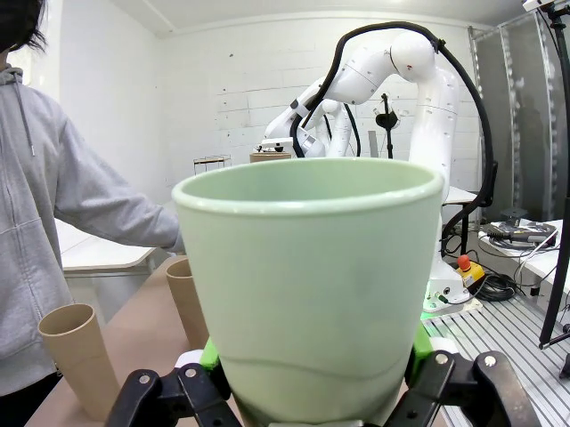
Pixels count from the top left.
the spot at 542,253 or the spot at 108,246 nearer to camera
The spot at 542,253 is nearer the lens.

As seen in the photo, which lies farther from the camera: the spot at 508,40 or the spot at 257,239?
Probably the spot at 508,40.

distance from camera to the spot at 341,253?
Approximately 6.5 cm.

In this picture, how far from the camera is the spot at 246,343?
Roughly 8.1 cm from the viewpoint.

Check whether the distance from the camera to the spot at 353,288 is below 10 cm. Reply YES or NO.
YES

